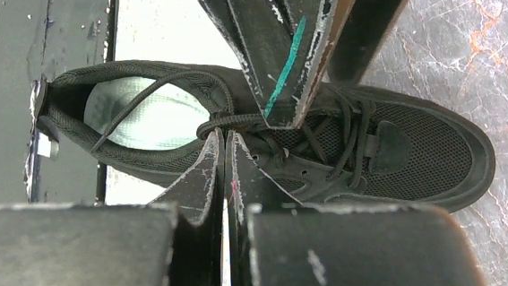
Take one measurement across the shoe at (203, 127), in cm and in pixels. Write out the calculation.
Physical span ≈ 25.9 cm
Opposite edges: (37, 109), (495, 160)
Span in the image = √((495 − 37)² + (160 − 109)²) = 461 px
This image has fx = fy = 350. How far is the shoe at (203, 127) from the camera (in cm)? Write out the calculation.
Depth = focal length × physical span / span in the image = 350 × 25.9 / 461 = 19.7 cm
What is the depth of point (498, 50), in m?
0.27
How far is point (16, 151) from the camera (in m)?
0.31
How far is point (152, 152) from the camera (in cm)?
20.2
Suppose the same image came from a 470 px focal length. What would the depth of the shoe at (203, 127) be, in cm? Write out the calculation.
Depth = focal length × physical span / span in the image = 470 × 25.9 / 461 = 26.4 cm
